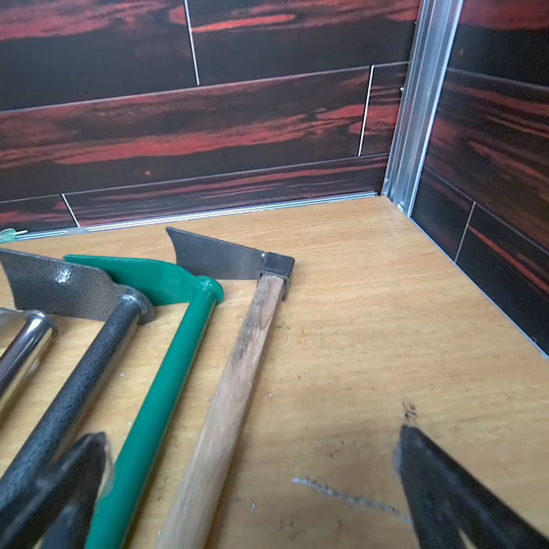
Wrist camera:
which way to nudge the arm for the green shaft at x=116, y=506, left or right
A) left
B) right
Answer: A)
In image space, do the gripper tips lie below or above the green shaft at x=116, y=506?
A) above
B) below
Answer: A)
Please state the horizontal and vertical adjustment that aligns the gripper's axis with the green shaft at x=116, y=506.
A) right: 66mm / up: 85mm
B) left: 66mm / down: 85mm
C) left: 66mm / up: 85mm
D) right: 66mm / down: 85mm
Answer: B)
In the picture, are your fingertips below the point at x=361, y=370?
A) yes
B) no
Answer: A)
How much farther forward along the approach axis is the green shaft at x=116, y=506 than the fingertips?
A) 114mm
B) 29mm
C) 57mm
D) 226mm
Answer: B)
